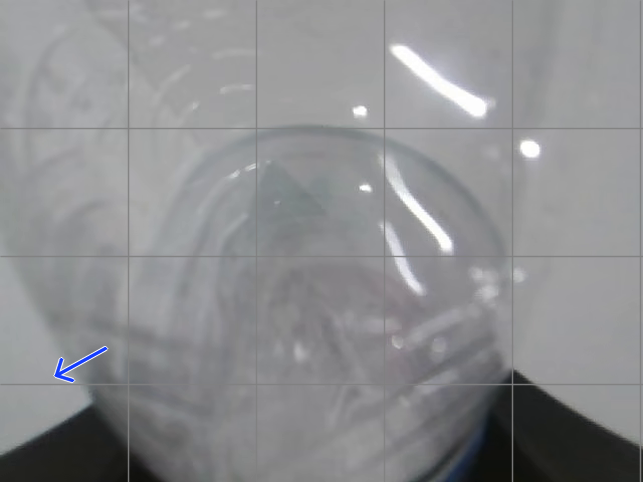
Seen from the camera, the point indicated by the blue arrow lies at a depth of 31cm.
